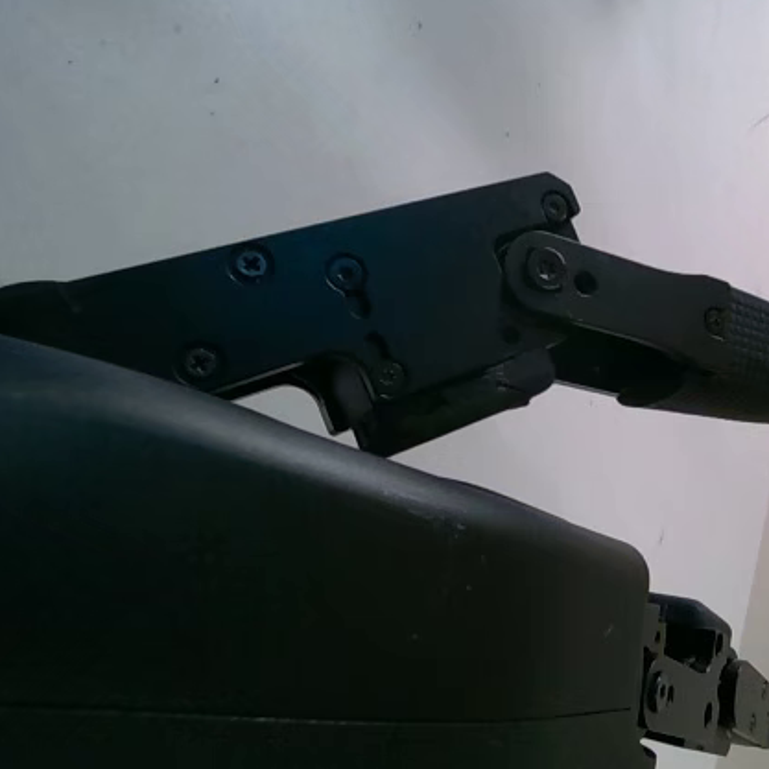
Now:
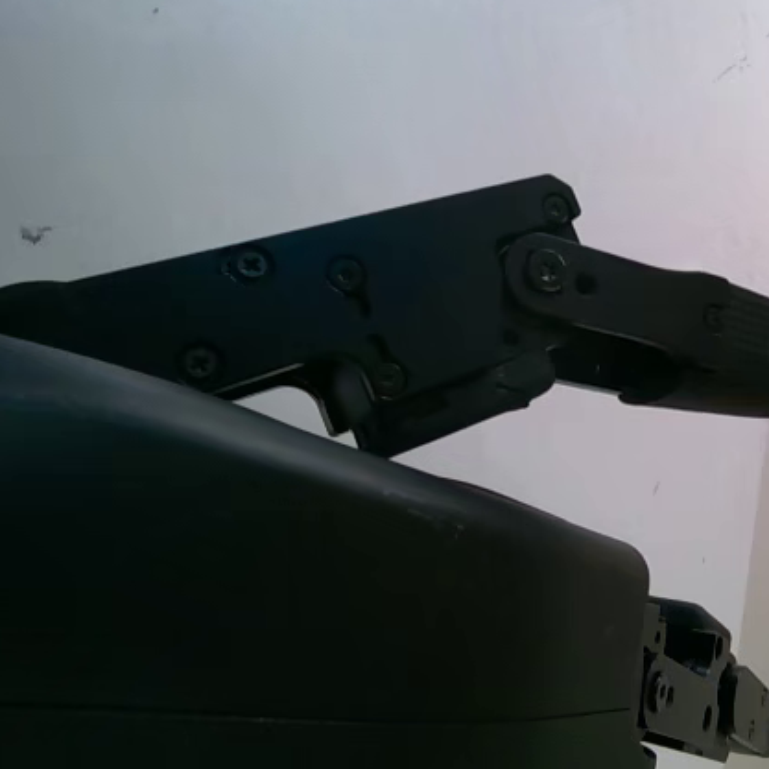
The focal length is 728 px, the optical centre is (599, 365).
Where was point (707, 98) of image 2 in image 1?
[741, 145]
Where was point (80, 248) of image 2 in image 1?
hidden
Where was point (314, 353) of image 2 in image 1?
on the gripper
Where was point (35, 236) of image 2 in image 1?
hidden
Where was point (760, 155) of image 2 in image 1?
out of view
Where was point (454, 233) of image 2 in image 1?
on the gripper
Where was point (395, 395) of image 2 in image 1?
on the gripper
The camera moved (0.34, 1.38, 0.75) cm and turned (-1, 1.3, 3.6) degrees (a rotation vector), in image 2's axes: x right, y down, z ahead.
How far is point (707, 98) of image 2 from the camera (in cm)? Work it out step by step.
Match in image 1: (741, 145)
Lens distortion: small
Without the rotation = (741, 145) rotated by (1, -1.3, -3.6) degrees = (710, 124)
Shift in y = 124 - 98 = 26 px
Pixels from centre = 124 - 365 = -241 px
Depth = (focal length * move down - pixels from centre * move ahead) / shift = (728 * 1.38 - (-241) * 0.75) / 26 = (1004.64 - (-180.75)) / 26 = 1185.39 / 26 = 45.6 cm
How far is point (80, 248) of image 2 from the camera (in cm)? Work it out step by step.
Match in image 1: hidden, so can't triangulate
Estimated depth ~ 16.2 cm
